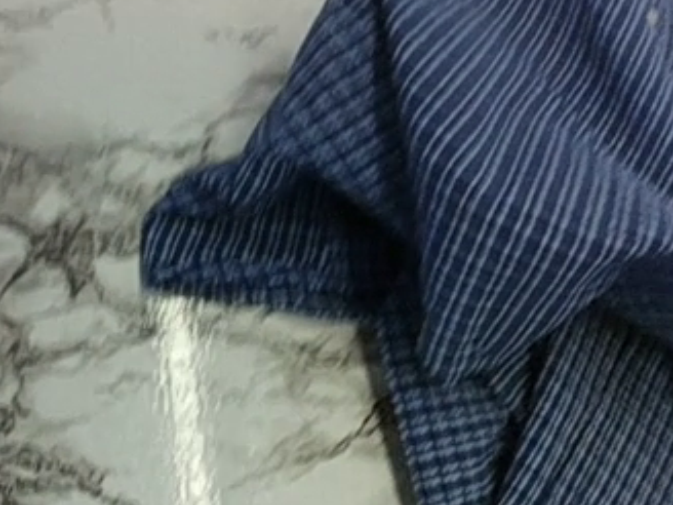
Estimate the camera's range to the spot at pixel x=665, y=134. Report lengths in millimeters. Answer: 265
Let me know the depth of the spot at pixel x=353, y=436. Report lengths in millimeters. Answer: 250
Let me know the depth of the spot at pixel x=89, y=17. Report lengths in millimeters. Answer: 289
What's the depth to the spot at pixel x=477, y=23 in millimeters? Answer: 248
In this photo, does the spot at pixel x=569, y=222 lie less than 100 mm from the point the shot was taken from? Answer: No
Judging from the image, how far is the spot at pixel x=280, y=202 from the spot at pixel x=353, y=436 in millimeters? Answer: 90
